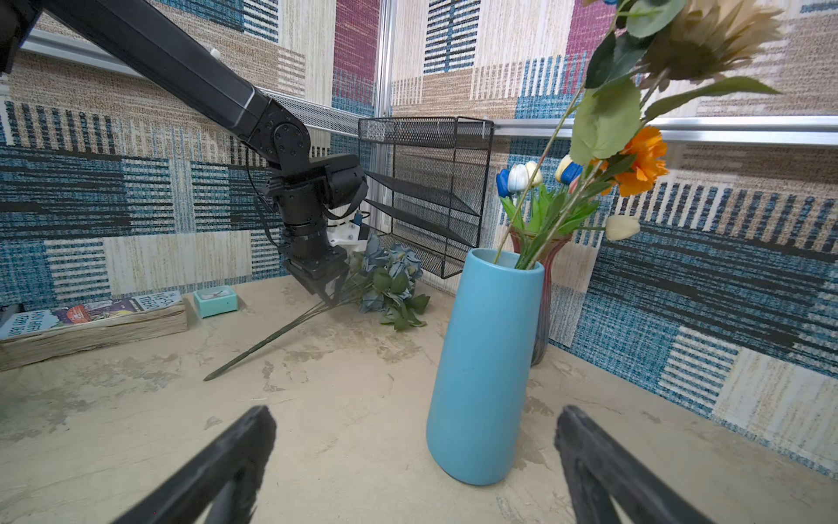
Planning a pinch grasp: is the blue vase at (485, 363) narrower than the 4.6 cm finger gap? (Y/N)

N

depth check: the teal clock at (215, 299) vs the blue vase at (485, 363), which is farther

The teal clock

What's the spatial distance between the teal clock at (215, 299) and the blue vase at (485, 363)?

505 mm

